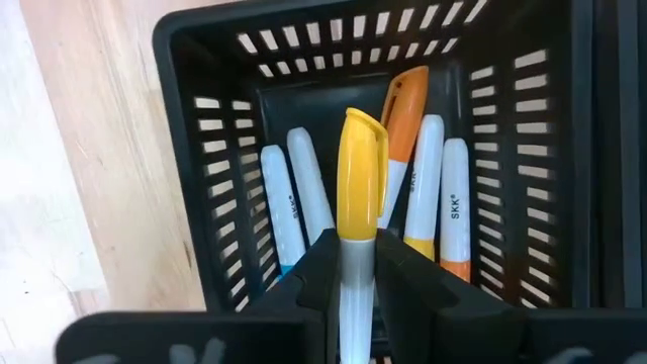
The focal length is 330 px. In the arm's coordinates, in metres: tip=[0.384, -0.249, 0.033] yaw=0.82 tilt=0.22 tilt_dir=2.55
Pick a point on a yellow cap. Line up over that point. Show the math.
Yellow cap: at (361, 173)
Where the gripper would land: (356, 239)
Offset right in the image ≈ 0.001 m
Offset up in the image ≈ 0.023 m
Image right, in the arm's axes = (cos(yaw), sin(yaw)) = (cos(0.82), sin(0.82)) = (0.682, 0.731)
Image up, in the arm's axes = (-sin(yaw), cos(yaw)) = (-0.731, 0.682)
Move = offset right · image right + offset up · image up = 0.001 · (0.682, 0.731) + 0.023 · (-0.731, 0.682) = (-0.016, 0.016) m
New position = tip + move = (0.384, -0.249) + (-0.016, 0.016) = (0.368, -0.233) m
Distance to move = √((-0.016)² + 0.016²) = 0.023 m
Lined up already (within 0.02 m)? 0.023 ≥ 0.02, so no
